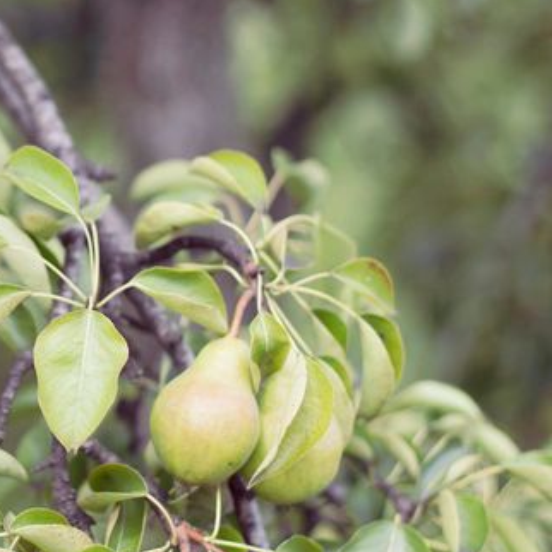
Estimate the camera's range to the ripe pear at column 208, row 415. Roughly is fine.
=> 112 cm
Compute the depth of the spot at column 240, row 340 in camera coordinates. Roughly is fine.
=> 118 cm
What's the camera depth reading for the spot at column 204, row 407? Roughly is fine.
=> 112 cm
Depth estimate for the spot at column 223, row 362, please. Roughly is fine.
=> 114 cm
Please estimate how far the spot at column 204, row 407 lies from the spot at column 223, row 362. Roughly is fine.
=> 3 cm
